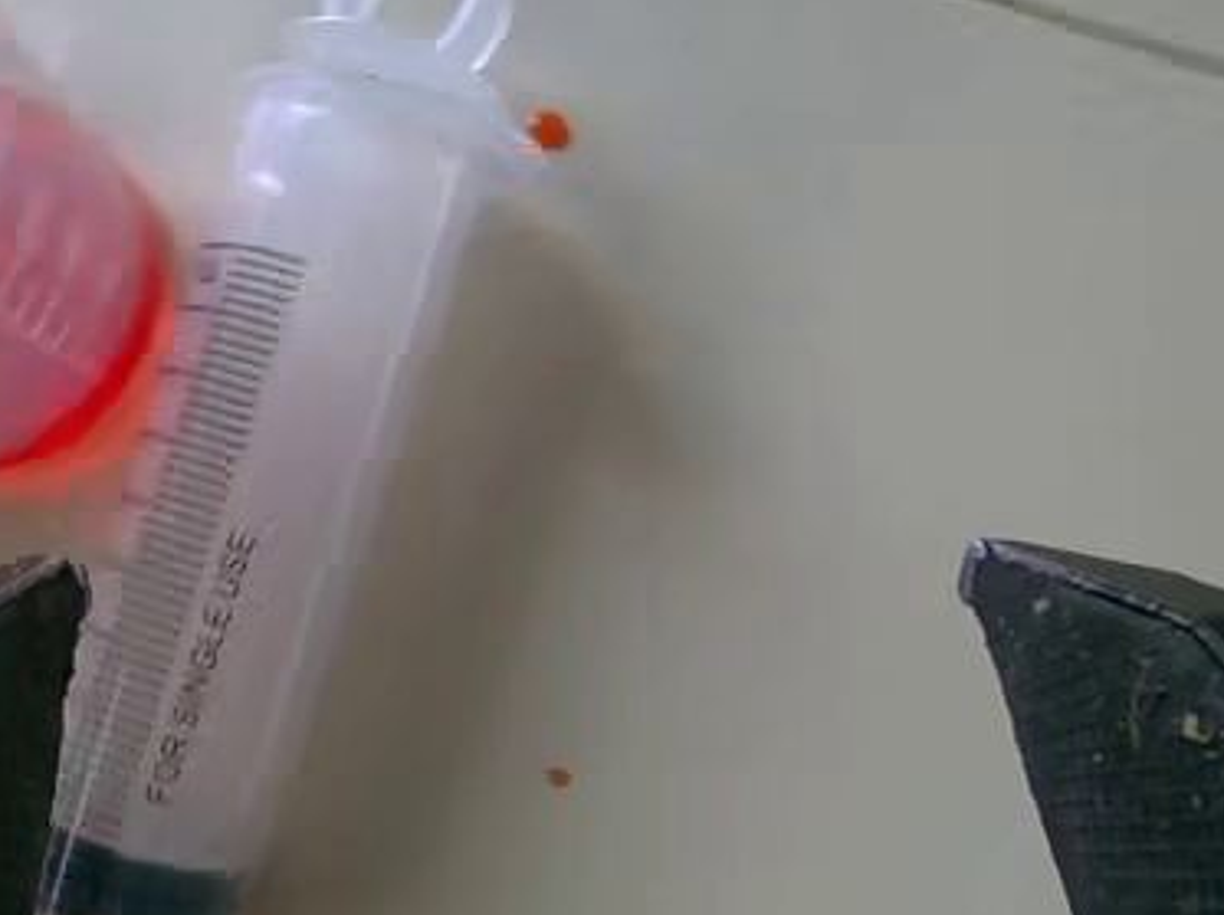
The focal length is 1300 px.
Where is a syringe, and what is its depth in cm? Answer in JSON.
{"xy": [375, 136], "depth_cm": 20.1}
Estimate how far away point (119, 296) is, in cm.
21.7
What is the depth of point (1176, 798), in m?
0.075
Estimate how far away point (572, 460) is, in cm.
21.5
